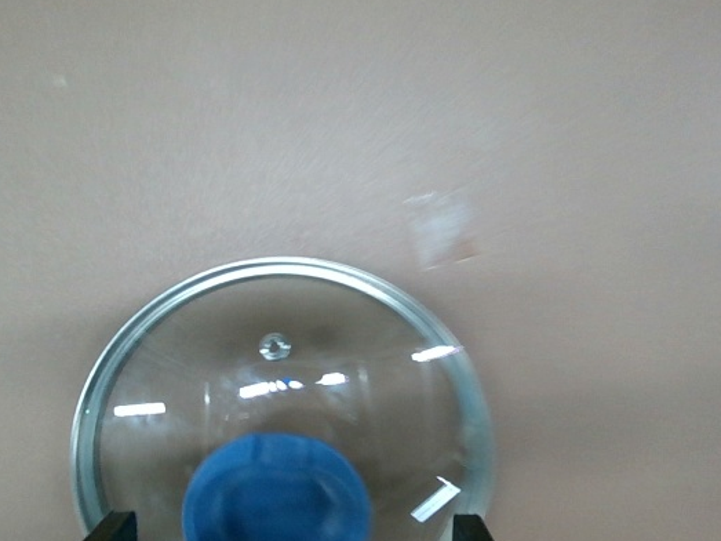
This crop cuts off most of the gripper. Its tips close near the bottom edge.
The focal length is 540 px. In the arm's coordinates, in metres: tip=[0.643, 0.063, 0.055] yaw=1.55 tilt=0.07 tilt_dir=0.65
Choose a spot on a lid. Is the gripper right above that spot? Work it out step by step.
Lid: pixel (286, 418)
Where the gripper would land: (298, 488)
Offset right in the picture ~ -0.005 m
Offset up in the picture ~ 0.013 m
Picture right, in the arm's axes = (cos(yaw), sin(yaw)) = (cos(1.55), sin(1.55)) = (0.021, 1.000)
Picture up, in the arm's axes = (-sin(yaw), cos(yaw)) = (-1.000, 0.021)
Move = offset right * picture right + offset up * picture up = -0.005 * (0.021, 1.000) + 0.013 * (-1.000, 0.021) = (-0.013, -0.005) m
New position = tip + move = (0.643, 0.063) + (-0.013, -0.005) = (0.630, 0.058) m
Length of the move = sqrt((-0.013)**2 + (-0.005)**2) = 0.014 m
Lined up (within 0.02 m)? 0.014 < 0.02, so yes
